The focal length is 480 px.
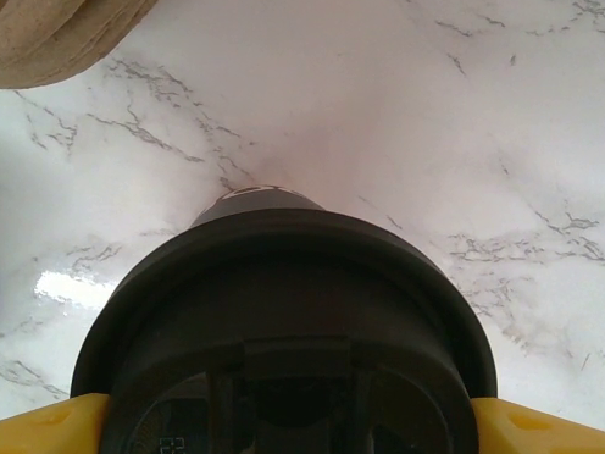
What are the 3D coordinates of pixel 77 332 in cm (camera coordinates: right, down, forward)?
(-10.0, 4.7, 20.7)

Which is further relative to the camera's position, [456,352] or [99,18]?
[99,18]

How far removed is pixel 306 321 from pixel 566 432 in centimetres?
4.5

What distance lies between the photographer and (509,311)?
236 millimetres

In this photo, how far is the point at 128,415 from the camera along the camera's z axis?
7.7 cm

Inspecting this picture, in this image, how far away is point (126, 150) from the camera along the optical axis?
190 millimetres

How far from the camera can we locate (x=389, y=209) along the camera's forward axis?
0.213 m

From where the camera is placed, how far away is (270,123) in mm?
195

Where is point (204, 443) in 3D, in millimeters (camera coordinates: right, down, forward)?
(-17, 37, 80)

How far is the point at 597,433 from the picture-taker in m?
0.076

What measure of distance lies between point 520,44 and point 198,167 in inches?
5.59

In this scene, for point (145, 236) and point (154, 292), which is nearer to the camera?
point (154, 292)

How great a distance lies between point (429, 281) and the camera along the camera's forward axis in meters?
0.090

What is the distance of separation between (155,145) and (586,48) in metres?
0.184

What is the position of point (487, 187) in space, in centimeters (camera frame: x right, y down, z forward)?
(8.2, -1.8, 21.6)

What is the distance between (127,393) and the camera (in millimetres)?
76

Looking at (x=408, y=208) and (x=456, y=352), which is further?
(x=408, y=208)

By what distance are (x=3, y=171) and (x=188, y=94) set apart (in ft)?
0.262

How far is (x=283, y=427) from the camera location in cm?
7.9

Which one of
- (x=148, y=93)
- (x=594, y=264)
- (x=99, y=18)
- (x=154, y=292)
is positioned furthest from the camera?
(x=594, y=264)

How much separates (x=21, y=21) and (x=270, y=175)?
112 millimetres

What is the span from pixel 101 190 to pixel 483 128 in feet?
0.533

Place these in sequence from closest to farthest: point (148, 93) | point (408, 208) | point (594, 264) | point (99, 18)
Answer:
1. point (99, 18)
2. point (148, 93)
3. point (408, 208)
4. point (594, 264)
